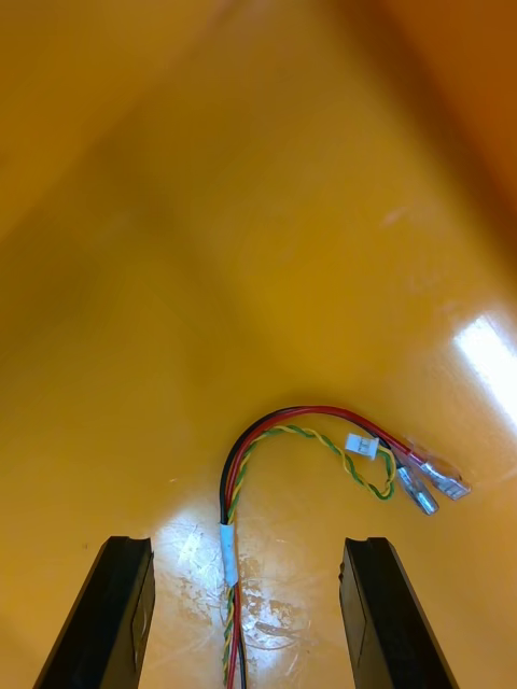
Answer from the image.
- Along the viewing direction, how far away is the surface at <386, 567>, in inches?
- about 3.5 in
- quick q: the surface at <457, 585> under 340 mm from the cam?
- yes
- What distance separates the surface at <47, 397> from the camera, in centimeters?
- about 13.7 cm
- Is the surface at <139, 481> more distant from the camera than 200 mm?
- no
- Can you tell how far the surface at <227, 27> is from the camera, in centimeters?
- about 10.4 cm
